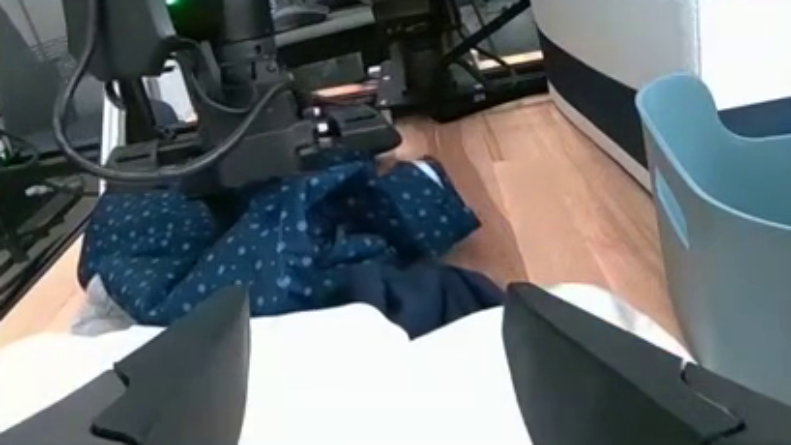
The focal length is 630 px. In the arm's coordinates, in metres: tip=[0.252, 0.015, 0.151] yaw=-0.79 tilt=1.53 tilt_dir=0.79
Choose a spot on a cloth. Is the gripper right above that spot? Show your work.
Cloth: pixel (424, 295)
Going straight down, the gripper lands: below the image
Offset right in the image ≈ 0.017 m
Offset up in the image ≈ 0.186 m
Image right, in the arm's axes = (cos(yaw), sin(yaw)) = (cos(-0.79), sin(-0.79)) = (0.704, -0.710)
Image up, in the arm's axes = (-sin(yaw), cos(yaw)) = (0.710, 0.704)
Move = offset right × image right + offset up × image up = 0.017 × (0.704, -0.710) + 0.186 × (0.710, 0.704) = (0.144, 0.119) m
New position = tip + move = (0.252, 0.015) + (0.144, 0.119) = (0.396, 0.134) m
Distance to move = √(0.144² + 0.119²) = 0.187 m
Lined up (within 0.02 m)? 0.187 ≥ 0.02, so no
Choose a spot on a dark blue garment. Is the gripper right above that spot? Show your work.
Dark blue garment: pixel (335, 219)
Going straight down, the gripper lands: below the image
Offset right in the image ≈ -0.022 m
Offset up in the image ≈ 0.233 m
Image right, in the arm's axes = (cos(yaw), sin(yaw)) = (cos(-0.79), sin(-0.79)) = (0.704, -0.710)
Image up, in the arm's axes = (-sin(yaw), cos(yaw)) = (0.710, 0.704)
Move = offset right × image right + offset up × image up = -0.022 × (0.704, -0.710) + 0.233 × (0.710, 0.704) = (0.150, 0.180) m
New position = tip + move = (0.252, 0.015) + (0.150, 0.180) = (0.402, 0.195) m
Distance to move = √(0.150² + 0.180²) = 0.234 m
Lined up (within 0.02 m)? 0.234 ≥ 0.02, so no
